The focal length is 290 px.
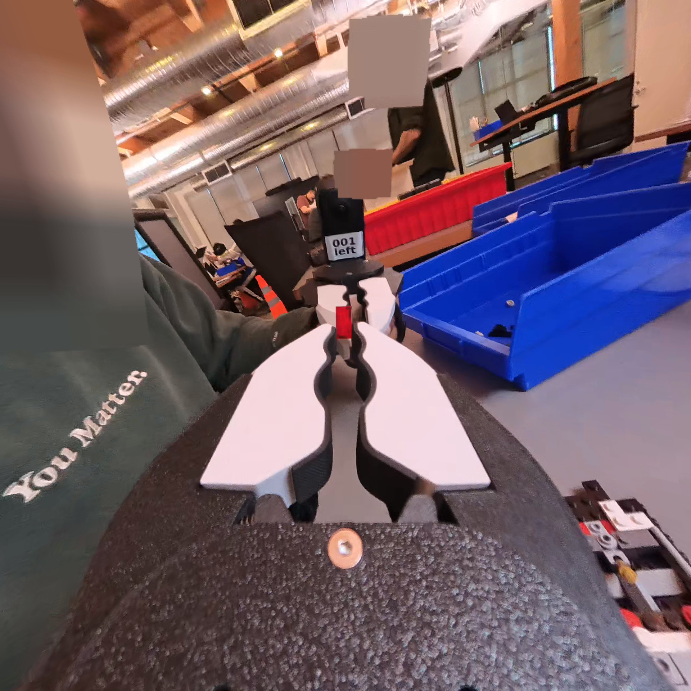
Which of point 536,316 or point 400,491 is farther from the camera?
point 536,316

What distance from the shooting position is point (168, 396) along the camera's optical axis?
0.291 metres

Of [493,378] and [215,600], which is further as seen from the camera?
[493,378]

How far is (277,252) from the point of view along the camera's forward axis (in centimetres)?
126.2

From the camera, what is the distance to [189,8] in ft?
8.928

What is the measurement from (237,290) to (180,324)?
13.330 ft

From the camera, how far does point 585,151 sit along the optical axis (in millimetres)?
3043

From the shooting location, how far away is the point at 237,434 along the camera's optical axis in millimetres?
75

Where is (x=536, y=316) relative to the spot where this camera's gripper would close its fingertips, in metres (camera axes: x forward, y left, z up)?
(0.088, -0.154, 0.015)

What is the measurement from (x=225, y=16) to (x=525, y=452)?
408.9 centimetres

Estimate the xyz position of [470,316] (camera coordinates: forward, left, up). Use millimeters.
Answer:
(438, -188, 44)

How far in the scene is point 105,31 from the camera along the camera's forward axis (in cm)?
287.4

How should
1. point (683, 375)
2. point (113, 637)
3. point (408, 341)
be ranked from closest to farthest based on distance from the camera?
point (113, 637) → point (683, 375) → point (408, 341)

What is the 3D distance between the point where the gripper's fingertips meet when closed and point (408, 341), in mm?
318

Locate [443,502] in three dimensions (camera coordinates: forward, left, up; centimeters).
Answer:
(6.1, -2.1, -3.3)

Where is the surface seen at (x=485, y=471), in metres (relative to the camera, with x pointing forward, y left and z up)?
(0.066, -0.032, -0.029)

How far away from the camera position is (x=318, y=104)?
189.95 inches

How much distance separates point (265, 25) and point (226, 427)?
12.726 feet

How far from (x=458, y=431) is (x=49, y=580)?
0.250 metres

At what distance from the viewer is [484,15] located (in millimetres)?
4162

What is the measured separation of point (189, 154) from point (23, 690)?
6.268 metres

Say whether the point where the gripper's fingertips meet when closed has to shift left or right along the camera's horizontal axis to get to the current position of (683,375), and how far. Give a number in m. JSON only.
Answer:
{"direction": "right", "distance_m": 0.267}

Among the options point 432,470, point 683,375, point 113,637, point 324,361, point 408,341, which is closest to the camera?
point 113,637

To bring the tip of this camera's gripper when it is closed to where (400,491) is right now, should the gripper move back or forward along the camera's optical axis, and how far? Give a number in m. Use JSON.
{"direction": "back", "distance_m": 0.076}

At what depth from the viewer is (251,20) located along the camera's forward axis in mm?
2570

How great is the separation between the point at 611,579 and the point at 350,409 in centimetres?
24.4

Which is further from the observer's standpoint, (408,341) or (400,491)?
(408,341)
